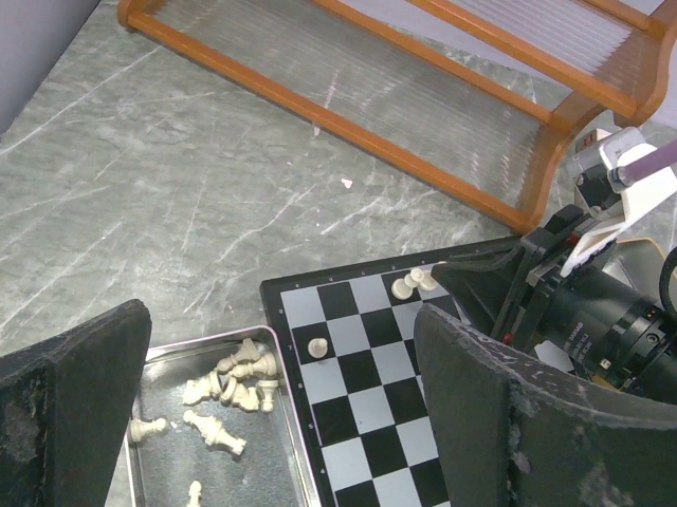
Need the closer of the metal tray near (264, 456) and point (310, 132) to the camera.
the metal tray near (264, 456)
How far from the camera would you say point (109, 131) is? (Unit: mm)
about 427 millimeters
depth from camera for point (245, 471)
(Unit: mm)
about 337 millimeters
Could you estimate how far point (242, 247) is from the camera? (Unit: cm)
about 41.7 centimeters
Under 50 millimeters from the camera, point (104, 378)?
no
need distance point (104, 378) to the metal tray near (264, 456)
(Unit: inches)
about 10.4 inches
